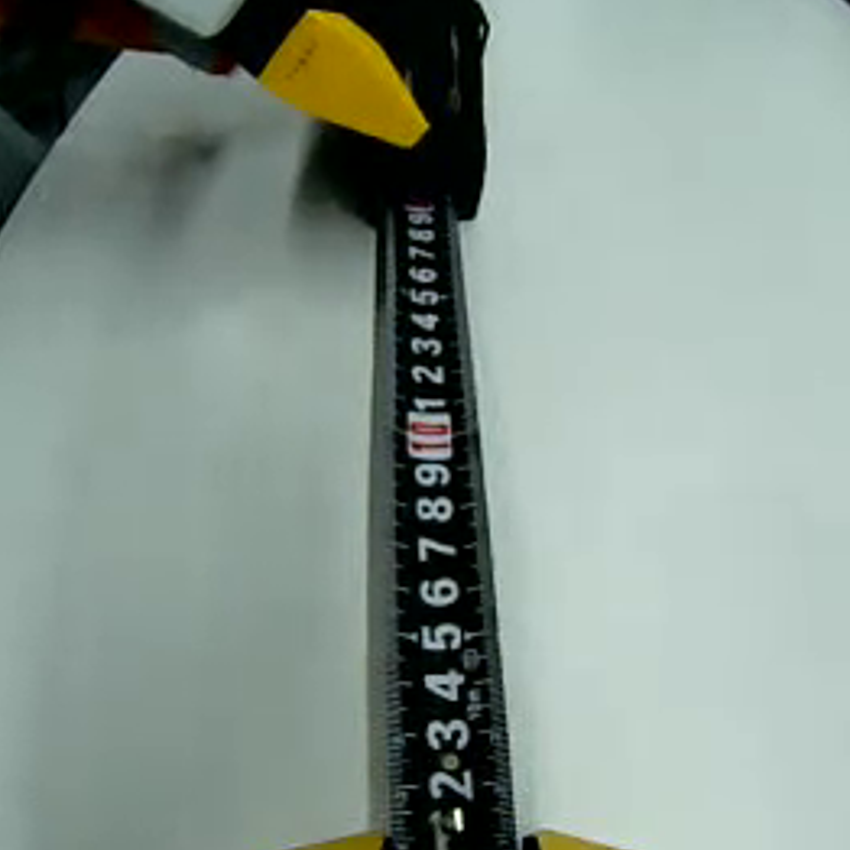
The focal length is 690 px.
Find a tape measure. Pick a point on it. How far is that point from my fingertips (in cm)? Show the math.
Where the fingertips would meet: at (481, 808), depth ≈ 12.5 cm
Tape measure: at (446, 715), depth ≈ 11.9 cm
Ahead = object depth − fingertip depth = 11.9 − 12.5 = -0.6 cm
Right of the fingertips ≈ -0.7 cm
Down from the fingertips ≈ -2.2 cm
Total distance = √(ahead² + right² + down²) = √((-0.6)² + (-0.7)² + (-2.2)²) = 2.4 cm
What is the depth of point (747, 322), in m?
0.192
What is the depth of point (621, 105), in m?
0.247
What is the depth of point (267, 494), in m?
0.169
